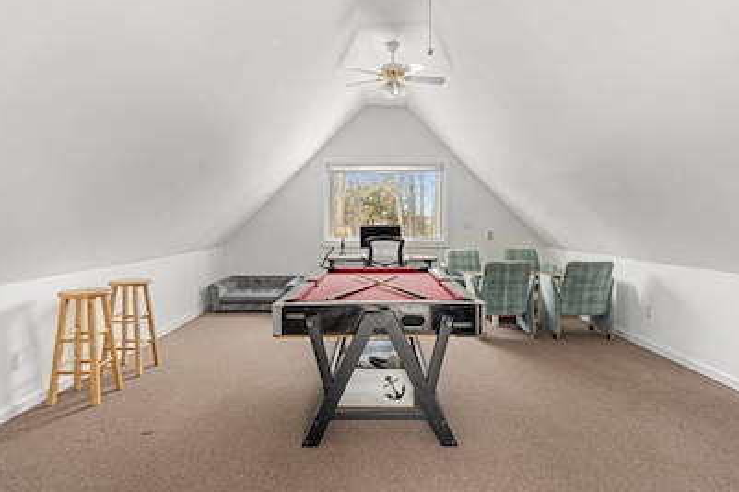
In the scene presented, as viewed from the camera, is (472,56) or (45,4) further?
(472,56)

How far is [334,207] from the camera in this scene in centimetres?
757

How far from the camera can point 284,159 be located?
231 inches

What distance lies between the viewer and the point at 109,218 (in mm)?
3408

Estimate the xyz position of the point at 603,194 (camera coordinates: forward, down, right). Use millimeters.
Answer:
(4023, -436, 1989)

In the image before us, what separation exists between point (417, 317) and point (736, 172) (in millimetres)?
1936

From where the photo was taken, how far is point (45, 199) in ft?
8.57

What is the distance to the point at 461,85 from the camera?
15.1ft

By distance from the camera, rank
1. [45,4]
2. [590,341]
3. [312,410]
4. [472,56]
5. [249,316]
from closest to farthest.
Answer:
[45,4] → [312,410] → [472,56] → [590,341] → [249,316]

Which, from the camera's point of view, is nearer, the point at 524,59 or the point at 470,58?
the point at 524,59

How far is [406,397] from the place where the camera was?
3112mm

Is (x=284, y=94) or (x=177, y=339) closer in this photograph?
(x=284, y=94)

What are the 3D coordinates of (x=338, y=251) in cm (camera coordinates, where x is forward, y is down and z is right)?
(737, 9, -47)

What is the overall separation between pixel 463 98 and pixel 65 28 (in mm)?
3702

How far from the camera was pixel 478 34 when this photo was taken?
141 inches

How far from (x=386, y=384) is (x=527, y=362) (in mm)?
1577

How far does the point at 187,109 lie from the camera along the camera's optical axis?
3099 mm

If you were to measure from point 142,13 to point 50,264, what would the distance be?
6.50 ft

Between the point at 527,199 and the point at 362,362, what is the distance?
3.24 meters

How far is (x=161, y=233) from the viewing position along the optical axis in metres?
4.51

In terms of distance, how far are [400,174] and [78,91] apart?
5.68 m

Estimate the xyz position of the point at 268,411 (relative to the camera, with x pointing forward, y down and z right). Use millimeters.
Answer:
(3103, 1080, -655)

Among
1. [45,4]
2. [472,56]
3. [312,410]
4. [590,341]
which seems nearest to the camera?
[45,4]
